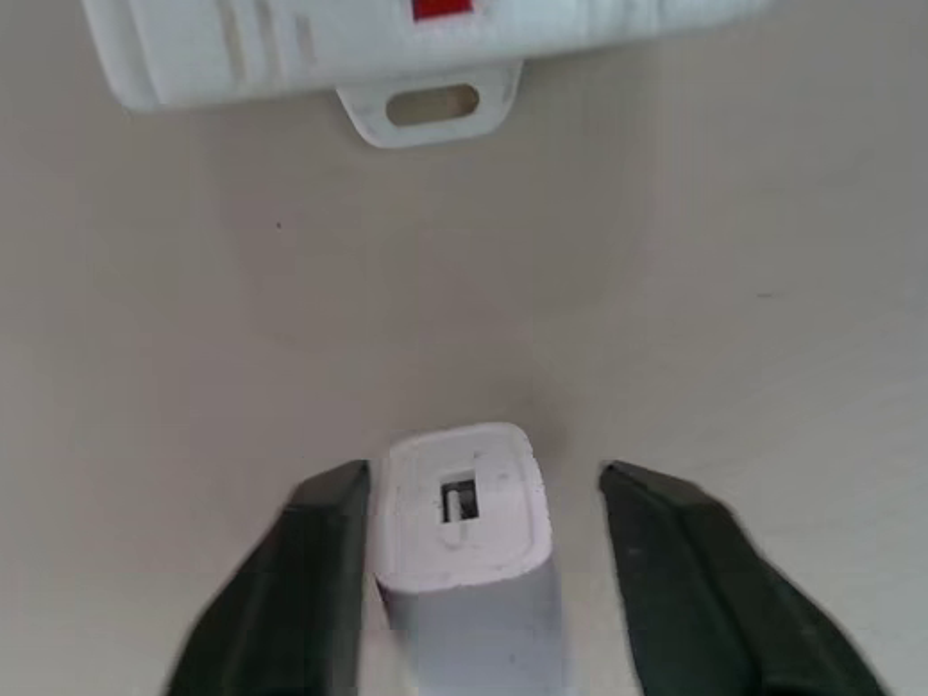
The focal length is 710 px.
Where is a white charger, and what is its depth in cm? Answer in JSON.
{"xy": [478, 591], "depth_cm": 8.6}
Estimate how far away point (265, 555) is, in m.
0.08
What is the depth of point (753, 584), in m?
0.07
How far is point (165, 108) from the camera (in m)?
0.07
